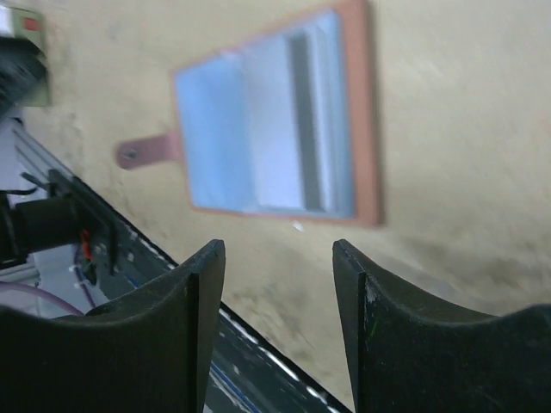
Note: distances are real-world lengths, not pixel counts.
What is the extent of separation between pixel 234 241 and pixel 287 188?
0.236ft

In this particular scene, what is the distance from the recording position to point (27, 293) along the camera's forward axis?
579mm

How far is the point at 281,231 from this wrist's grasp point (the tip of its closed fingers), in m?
0.06

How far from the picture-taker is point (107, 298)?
43.8cm

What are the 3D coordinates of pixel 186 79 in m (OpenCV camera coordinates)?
(-0.068, -0.094, 0.241)

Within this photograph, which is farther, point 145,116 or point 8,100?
point 145,116

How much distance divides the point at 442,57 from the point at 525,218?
6.9cm

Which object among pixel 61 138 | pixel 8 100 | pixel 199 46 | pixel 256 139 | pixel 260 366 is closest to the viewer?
pixel 8 100

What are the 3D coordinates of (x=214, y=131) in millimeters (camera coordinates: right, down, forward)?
(-45, -55, 231)

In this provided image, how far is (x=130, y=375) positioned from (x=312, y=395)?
190mm

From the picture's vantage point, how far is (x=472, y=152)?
0.13 metres

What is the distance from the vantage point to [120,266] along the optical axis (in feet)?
1.28

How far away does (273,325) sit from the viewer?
0.24m

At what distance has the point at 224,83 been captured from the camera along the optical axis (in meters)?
0.22

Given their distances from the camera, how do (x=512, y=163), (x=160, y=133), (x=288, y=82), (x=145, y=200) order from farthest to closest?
(x=145, y=200) → (x=160, y=133) → (x=288, y=82) → (x=512, y=163)

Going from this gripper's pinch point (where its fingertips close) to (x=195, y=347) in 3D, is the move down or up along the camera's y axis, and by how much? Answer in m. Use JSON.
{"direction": "down", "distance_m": 0.024}

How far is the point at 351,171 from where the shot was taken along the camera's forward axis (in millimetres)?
165

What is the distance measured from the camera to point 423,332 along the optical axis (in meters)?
0.06

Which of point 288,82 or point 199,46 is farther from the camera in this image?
point 199,46

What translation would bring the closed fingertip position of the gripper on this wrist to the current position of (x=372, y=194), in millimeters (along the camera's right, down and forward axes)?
(45, -24, 12)

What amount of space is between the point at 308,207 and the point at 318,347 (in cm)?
9.0

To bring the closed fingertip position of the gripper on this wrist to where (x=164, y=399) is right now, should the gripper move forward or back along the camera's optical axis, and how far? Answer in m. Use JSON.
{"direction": "back", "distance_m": 0.073}

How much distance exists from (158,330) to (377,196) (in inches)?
4.78

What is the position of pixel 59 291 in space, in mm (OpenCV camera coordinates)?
(-397, 144, 600)

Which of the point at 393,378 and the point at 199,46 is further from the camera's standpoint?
the point at 199,46

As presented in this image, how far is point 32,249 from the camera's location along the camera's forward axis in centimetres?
38.4
